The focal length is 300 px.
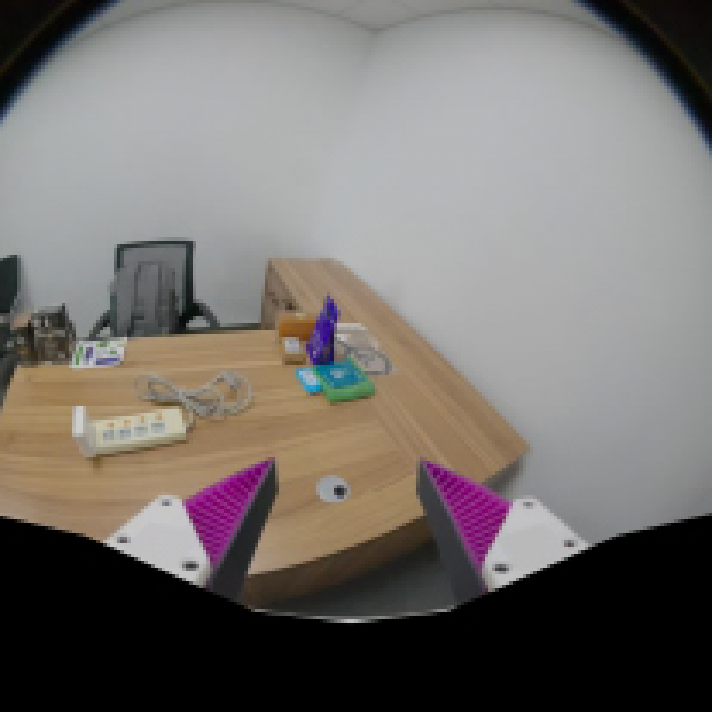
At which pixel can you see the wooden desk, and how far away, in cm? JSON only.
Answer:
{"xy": [311, 448], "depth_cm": 64.6}

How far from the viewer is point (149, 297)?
1023 millimetres

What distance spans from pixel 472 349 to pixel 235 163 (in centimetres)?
167.7

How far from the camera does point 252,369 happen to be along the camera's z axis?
80.7 cm

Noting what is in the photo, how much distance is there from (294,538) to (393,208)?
1.421 m

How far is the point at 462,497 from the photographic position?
0.111m

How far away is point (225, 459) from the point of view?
55.3 cm

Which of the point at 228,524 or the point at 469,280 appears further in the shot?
the point at 469,280

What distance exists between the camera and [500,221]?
899mm

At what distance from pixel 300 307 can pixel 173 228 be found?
1.110m

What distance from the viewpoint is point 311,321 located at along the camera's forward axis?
966 millimetres

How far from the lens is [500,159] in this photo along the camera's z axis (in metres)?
0.824

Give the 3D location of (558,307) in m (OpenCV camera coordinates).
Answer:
(0.632, -0.146, 0.772)

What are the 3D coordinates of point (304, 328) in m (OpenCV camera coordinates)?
(-0.167, -0.089, 0.966)

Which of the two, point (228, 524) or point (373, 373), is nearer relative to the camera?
point (228, 524)

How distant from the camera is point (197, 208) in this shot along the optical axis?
1.490m

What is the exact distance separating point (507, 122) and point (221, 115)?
5.007 ft

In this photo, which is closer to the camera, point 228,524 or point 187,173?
point 228,524
